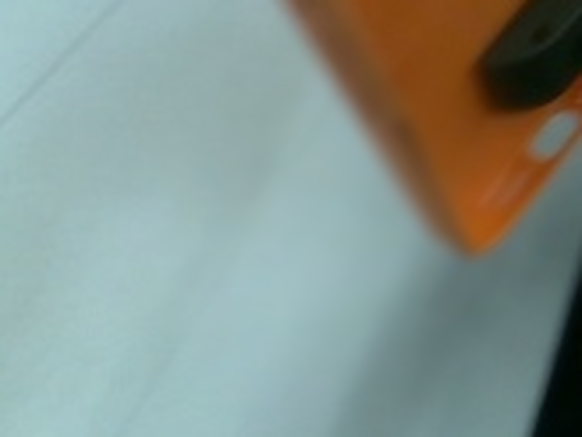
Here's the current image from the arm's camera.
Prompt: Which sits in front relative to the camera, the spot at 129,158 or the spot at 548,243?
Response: The spot at 129,158.

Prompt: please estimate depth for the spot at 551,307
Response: 29.5 centimeters.

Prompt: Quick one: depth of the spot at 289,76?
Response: 30.4 centimeters.

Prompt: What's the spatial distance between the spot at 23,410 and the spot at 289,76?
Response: 16.0 centimeters.

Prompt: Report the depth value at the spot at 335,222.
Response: 28.1 centimeters.

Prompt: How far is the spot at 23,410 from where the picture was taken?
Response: 21.7 centimeters.

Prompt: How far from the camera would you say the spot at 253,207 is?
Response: 27.2 centimeters.

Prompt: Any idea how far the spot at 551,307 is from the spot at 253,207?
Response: 11.2 centimeters.

